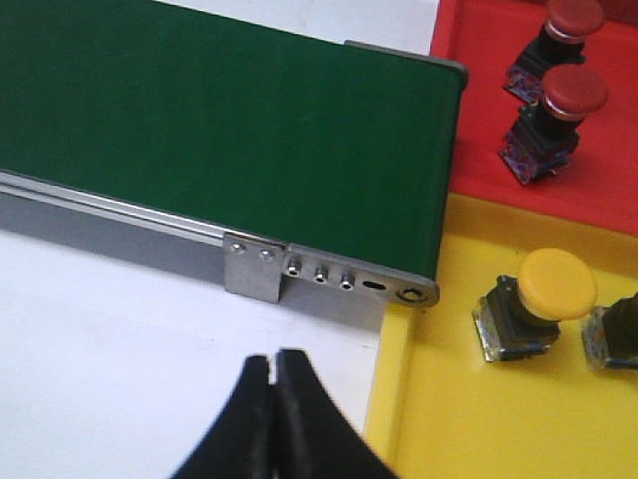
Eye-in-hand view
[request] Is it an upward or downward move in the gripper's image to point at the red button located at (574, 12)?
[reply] up
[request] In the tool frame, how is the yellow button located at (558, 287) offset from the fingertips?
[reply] right 132 mm, down 52 mm, forward 163 mm
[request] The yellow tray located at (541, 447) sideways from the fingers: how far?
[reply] right 139 mm
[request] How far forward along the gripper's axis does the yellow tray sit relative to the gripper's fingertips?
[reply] 165 mm
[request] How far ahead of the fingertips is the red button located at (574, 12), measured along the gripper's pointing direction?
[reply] 314 mm
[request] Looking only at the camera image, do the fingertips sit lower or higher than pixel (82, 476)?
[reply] higher
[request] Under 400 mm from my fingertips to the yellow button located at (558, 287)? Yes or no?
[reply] yes
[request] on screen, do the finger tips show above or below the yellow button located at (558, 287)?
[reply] below
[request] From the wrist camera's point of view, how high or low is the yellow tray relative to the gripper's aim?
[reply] down 147 mm
